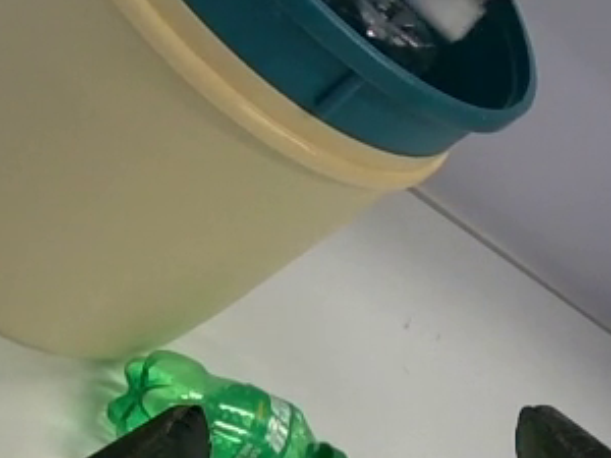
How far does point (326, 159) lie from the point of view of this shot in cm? 32.3
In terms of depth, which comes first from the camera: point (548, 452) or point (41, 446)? point (548, 452)
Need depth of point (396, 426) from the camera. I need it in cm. 63.5
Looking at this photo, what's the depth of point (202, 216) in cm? 35.4
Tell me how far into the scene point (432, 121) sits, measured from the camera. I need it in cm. 32.1
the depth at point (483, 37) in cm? 43.6
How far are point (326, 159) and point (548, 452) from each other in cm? 21.7
